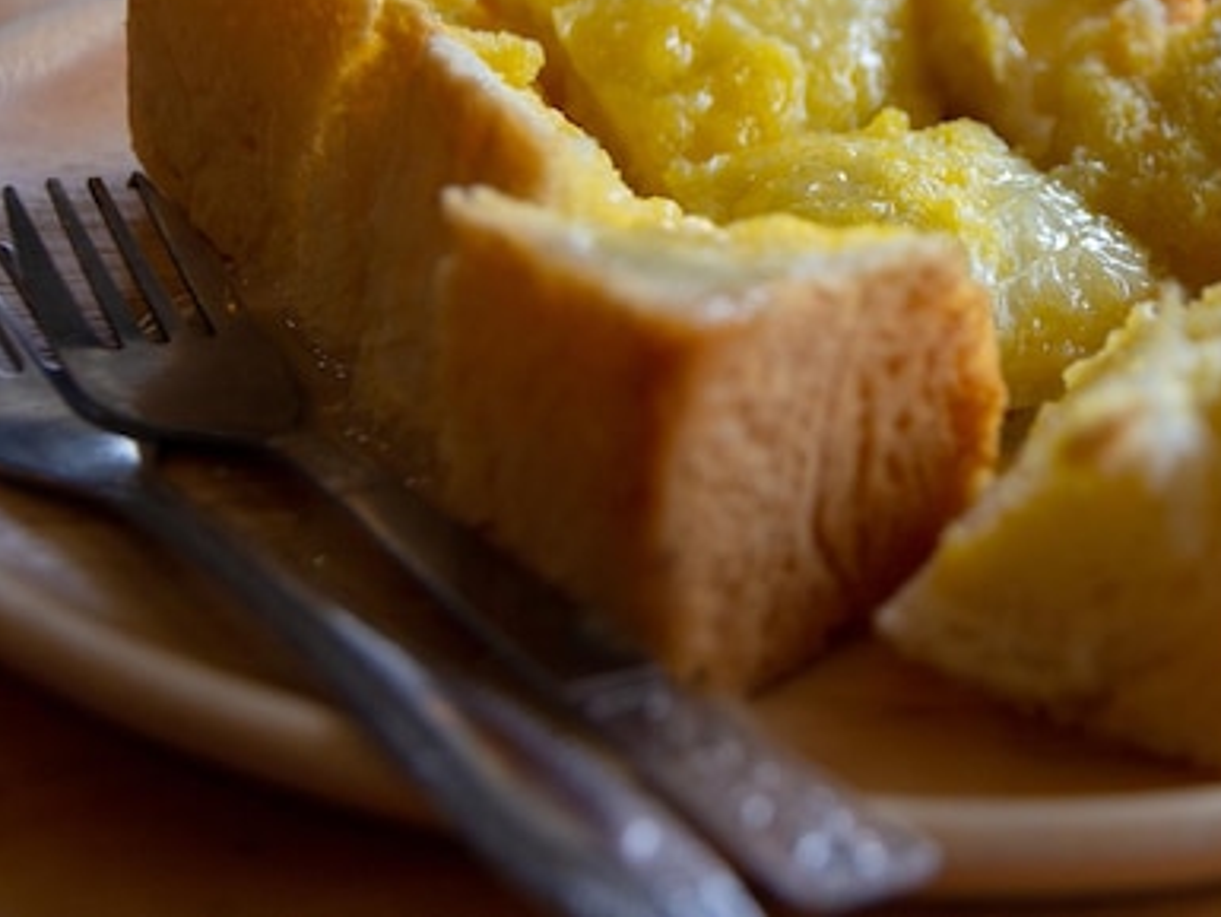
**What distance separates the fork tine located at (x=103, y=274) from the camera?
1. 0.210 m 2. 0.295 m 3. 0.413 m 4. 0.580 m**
3. 0.413 m

